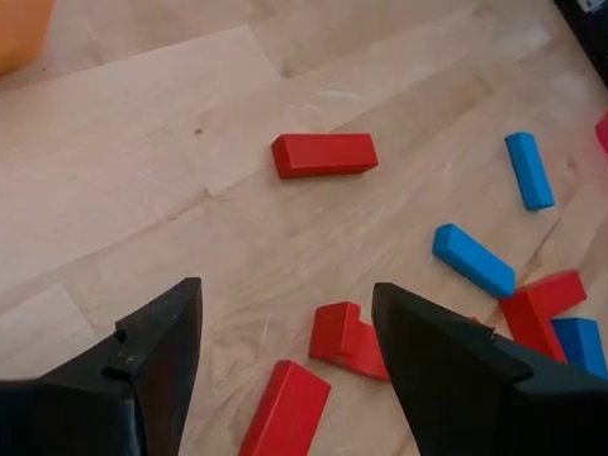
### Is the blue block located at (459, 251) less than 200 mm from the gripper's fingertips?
nope

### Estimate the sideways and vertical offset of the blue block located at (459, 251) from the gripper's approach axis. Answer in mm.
right by 143; down by 62

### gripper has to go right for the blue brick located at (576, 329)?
yep

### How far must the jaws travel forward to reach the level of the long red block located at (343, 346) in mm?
92

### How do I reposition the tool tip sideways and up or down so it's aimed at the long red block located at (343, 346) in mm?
right by 39; down by 79

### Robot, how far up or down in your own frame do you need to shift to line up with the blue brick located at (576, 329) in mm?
down by 129

